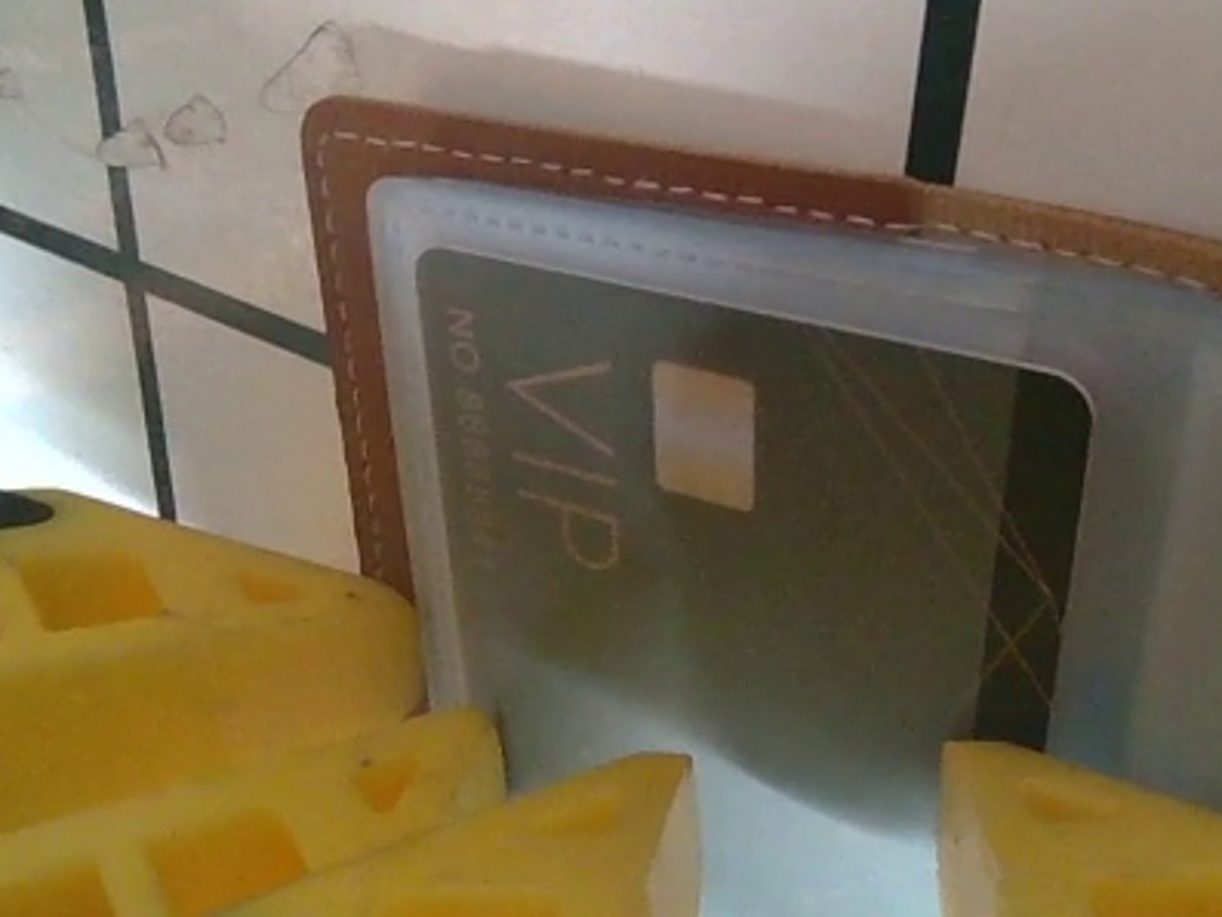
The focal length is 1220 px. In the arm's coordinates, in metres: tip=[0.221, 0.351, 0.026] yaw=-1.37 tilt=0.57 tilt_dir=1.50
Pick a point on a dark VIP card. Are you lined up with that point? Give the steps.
Dark VIP card: pixel (786, 533)
Going straight down, the gripper lands at: (844, 781)
Gap right in the image ≈ -0.004 m
Gap up in the image ≈ 0.021 m
Image right, in the arm's axes = (cos(yaw), sin(yaw)) = (cos(-1.37), sin(-1.37)) = (0.199, -0.980)
Image up, in the arm's axes = (-sin(yaw), cos(yaw)) = (0.980, 0.199)
Move = gap right * image right + gap up * image up = -0.004 * (0.199, -0.980) + 0.021 * (0.980, 0.199) = (0.020, 0.008) m
Target = tip + move = (0.221, 0.351) + (0.020, 0.008) = (0.241, 0.359) m
Distance to move = sqrt(0.020^2 + 0.008^2) = 0.022 m
Lined up (within 0.02 m)? 0.022 >= 0.02, so no
